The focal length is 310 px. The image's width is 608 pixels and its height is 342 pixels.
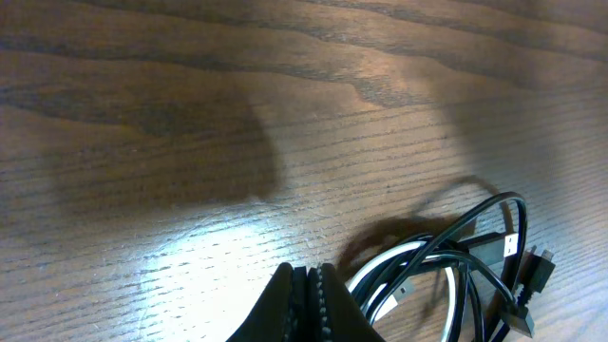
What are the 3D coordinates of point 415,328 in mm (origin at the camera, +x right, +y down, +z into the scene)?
(60, 86, 168)

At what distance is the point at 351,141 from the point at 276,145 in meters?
0.03

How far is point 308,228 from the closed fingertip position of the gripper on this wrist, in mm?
34

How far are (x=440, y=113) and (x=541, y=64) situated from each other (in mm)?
73

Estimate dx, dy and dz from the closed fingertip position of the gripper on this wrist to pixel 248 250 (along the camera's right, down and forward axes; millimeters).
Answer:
(-22, -3, 25)

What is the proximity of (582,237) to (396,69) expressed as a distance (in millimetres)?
201

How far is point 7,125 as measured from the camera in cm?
8.4

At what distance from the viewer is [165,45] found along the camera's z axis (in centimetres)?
9.5

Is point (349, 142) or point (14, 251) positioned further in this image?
point (349, 142)

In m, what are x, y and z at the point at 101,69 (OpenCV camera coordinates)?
(-0.060, -0.030, 0.090)

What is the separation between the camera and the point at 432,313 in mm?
170

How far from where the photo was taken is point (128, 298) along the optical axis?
0.348ft

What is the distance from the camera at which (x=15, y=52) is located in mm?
82

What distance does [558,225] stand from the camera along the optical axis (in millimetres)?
201

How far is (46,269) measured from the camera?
95 millimetres

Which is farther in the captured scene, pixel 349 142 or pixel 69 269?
pixel 349 142

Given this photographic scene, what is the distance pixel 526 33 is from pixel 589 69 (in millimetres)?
62

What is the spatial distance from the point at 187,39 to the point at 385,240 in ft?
0.38

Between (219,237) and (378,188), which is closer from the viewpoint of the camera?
(219,237)

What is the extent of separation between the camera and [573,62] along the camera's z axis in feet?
0.57

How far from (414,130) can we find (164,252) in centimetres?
11.3

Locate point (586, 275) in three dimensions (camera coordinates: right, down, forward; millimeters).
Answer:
(210, 78, 230)

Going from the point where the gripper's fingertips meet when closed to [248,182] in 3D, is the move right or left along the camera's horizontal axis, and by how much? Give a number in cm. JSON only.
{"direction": "left", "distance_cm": 2.0}

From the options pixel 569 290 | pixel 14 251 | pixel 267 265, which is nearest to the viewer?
pixel 14 251

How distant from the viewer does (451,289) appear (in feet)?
0.53

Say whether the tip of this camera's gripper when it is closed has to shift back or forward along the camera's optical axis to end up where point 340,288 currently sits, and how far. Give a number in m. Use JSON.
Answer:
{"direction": "back", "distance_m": 0.020}

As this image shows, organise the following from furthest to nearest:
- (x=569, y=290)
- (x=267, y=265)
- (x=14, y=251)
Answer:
(x=569, y=290) → (x=267, y=265) → (x=14, y=251)
